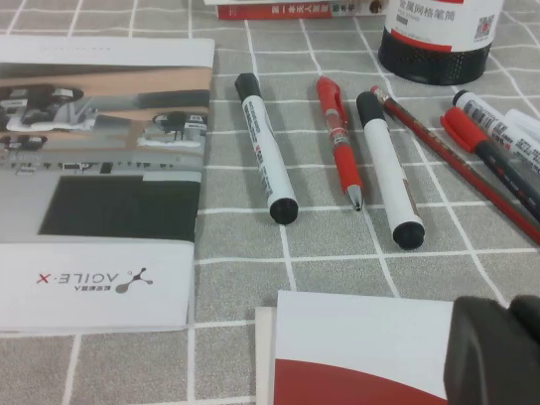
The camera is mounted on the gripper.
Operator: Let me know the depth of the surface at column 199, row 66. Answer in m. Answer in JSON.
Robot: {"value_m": 0.445}
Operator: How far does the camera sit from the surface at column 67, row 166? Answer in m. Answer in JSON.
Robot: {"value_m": 0.345}
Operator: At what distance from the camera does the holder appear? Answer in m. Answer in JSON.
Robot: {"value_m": 0.417}
